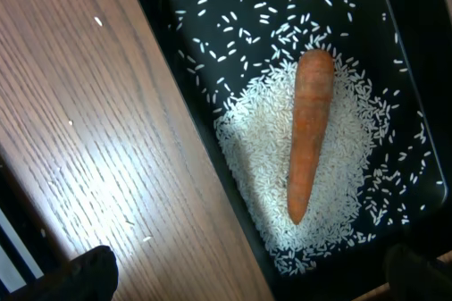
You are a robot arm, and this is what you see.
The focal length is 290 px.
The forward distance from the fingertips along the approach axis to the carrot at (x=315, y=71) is 13.6 cm.
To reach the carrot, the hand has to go right.
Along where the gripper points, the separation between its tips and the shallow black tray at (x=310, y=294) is 8.7 cm.
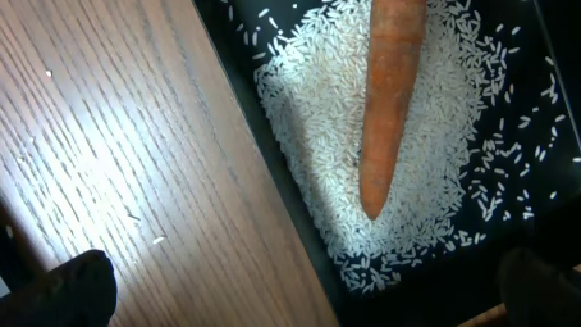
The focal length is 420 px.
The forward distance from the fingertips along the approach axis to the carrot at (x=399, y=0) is 13.5 cm.
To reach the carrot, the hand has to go right.
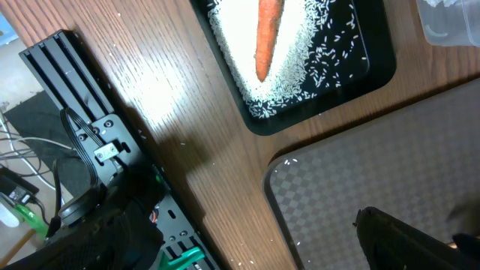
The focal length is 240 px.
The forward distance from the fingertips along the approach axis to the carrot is 22.7 cm.
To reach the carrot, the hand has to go right.
